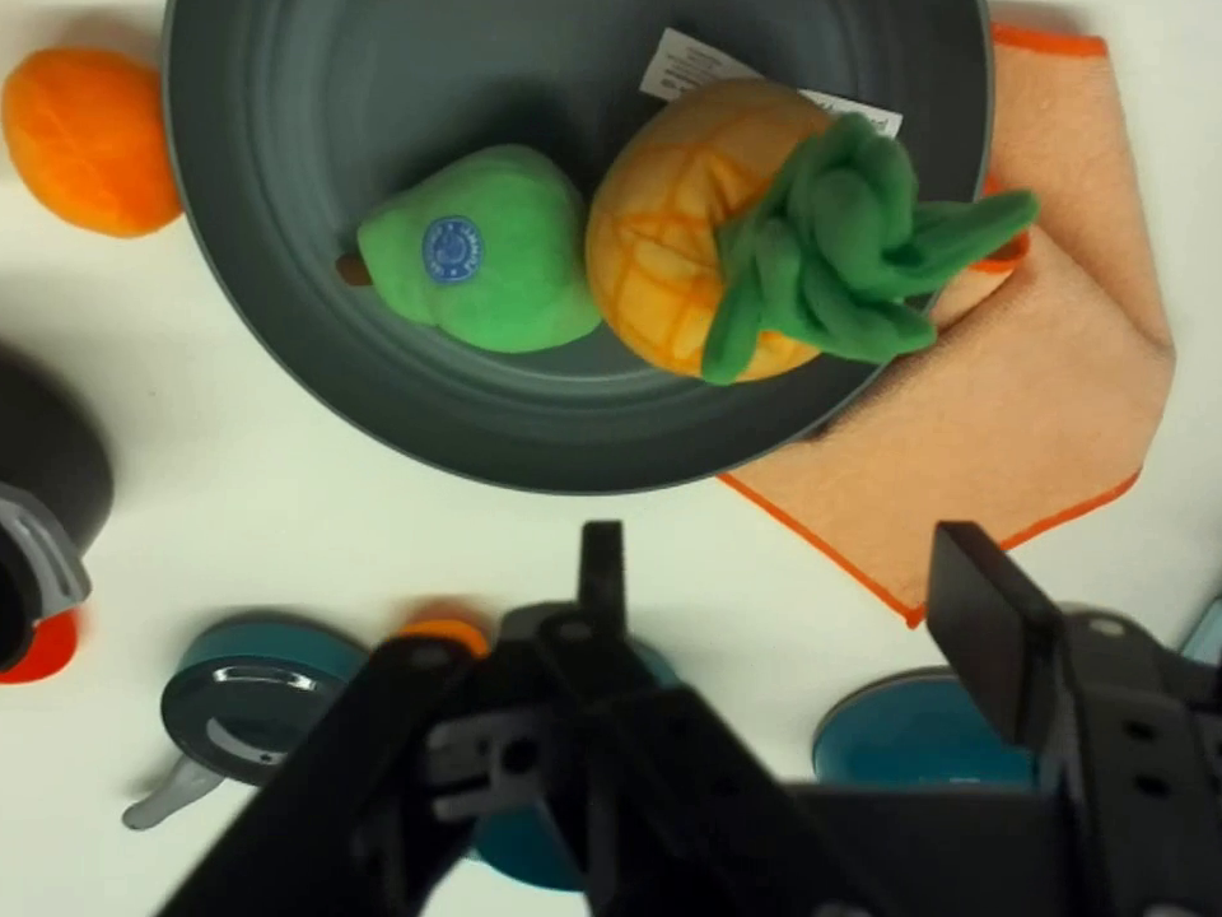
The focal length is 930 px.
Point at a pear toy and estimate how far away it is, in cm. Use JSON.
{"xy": [490, 250], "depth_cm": 27.5}
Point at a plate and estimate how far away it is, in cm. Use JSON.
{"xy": [567, 447], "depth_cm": 37.3}
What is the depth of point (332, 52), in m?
0.296
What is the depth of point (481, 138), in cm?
31.4
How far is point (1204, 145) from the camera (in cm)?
32.3
